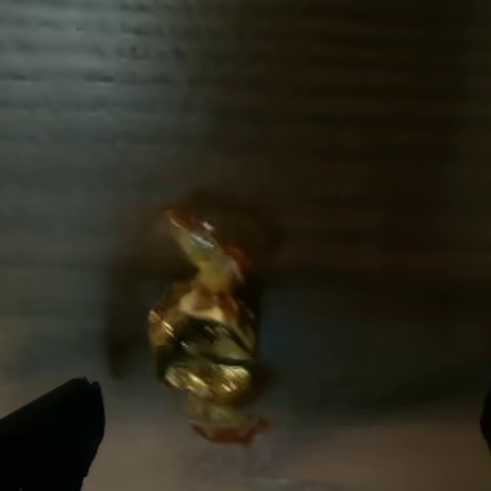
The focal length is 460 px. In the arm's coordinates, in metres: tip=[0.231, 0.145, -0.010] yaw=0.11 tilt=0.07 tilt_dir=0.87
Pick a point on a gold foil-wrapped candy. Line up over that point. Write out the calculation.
Gold foil-wrapped candy: pixel (206, 341)
Spot straight below the gripper: (298, 366)
Gap right in the image ≈ -0.018 m
Gap up in the image ≈ 0.017 m
Image right, in the arm's axes = (cos(yaw), sin(yaw)) = (cos(0.11), sin(0.11)) = (0.994, 0.110)
Image up, in the arm's axes = (-sin(yaw), cos(yaw)) = (-0.110, 0.994)
Move = gap right × image right + gap up × image up = -0.018 × (0.994, 0.110) + 0.017 × (-0.110, 0.994) = (-0.020, 0.015) m
Goal = tip + move = (0.231, 0.145) + (-0.020, 0.015) = (0.211, 0.160) m
Length of the move = √((-0.020)² + 0.015²) = 0.025 m
Already lined up (within 0.02 m)? 0.025 ≥ 0.02, so no
